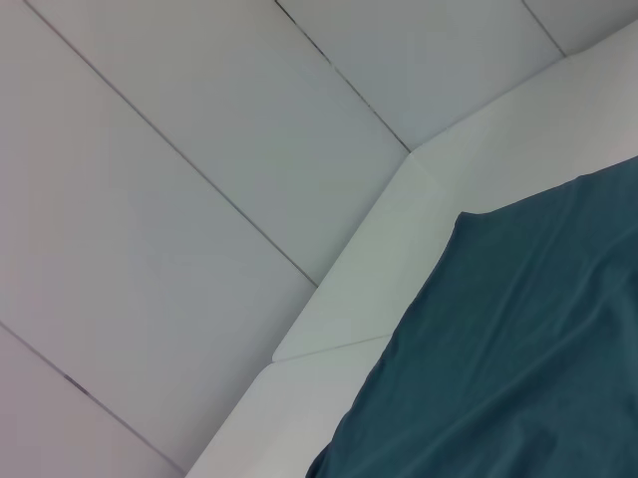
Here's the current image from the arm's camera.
Q: Tell me which of the spot at 421,34 and the spot at 500,445 is more distant from the lens.
A: As for the spot at 421,34 and the spot at 500,445, the farther away is the spot at 421,34.
